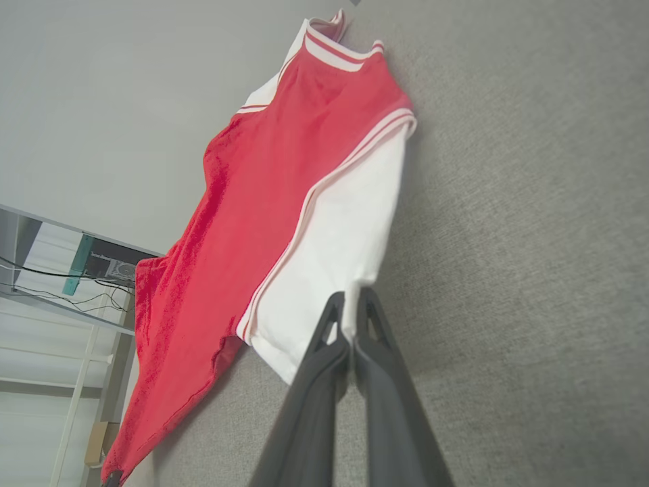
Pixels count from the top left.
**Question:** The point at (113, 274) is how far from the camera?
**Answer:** I'd estimate 54.7 in.

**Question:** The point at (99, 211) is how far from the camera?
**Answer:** I'd estimate 38.1 in.

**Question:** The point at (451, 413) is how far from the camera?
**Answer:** I'd estimate 4.4 in.

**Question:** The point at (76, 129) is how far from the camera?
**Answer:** I'd estimate 29.3 in.

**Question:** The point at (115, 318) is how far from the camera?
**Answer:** I'd estimate 70.6 in.

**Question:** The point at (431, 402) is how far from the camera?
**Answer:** I'd estimate 4.7 in.

